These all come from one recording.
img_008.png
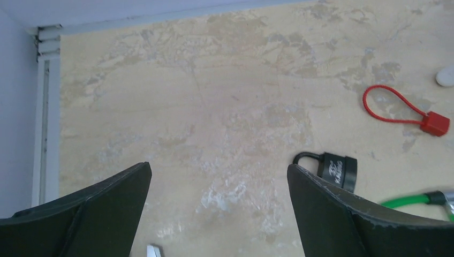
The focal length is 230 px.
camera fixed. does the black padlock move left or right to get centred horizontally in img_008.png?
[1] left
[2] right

1

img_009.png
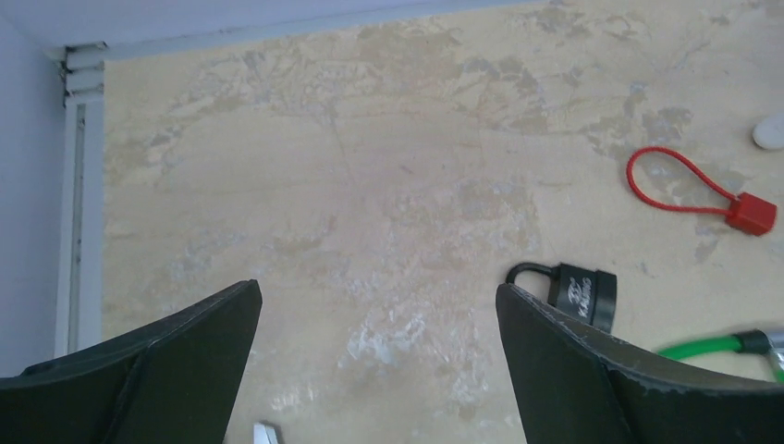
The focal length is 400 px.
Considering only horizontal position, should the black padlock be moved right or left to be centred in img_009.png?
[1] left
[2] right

1

